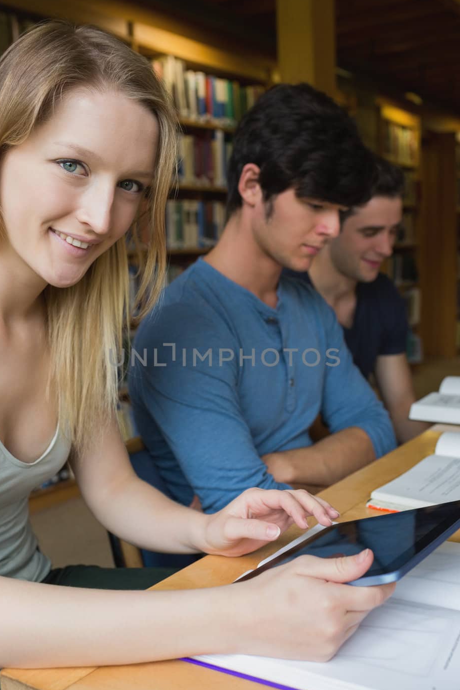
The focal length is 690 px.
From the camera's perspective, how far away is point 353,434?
4.95 feet

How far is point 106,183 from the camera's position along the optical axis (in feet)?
2.86

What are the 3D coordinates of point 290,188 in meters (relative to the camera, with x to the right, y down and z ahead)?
(0.13, -0.34, 1.51)

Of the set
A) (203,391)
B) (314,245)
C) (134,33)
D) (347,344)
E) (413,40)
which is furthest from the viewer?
(413,40)

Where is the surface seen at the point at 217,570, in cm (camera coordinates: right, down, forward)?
(-1, 26, 79)

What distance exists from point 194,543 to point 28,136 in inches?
22.2

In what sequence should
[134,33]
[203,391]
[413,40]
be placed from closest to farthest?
[203,391]
[134,33]
[413,40]

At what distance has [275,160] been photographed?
1.51 m

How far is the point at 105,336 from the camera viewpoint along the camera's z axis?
1094 millimetres

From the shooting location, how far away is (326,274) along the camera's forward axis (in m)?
2.17

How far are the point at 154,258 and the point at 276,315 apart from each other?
524 mm

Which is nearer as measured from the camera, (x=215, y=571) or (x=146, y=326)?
(x=215, y=571)

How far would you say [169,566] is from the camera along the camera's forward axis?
1281 mm

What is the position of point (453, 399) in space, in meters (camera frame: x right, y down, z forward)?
(0.48, 0.12, 1.46)

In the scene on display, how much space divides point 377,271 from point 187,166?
1.76 metres

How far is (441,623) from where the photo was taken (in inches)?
24.6

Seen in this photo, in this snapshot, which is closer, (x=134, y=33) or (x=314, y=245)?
(x=314, y=245)

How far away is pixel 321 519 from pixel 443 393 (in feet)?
2.77

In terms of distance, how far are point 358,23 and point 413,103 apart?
2.14 m

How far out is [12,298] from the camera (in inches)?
40.0

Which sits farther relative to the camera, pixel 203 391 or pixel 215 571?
pixel 203 391

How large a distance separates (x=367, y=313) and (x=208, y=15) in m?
2.73

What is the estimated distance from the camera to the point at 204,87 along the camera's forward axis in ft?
12.4
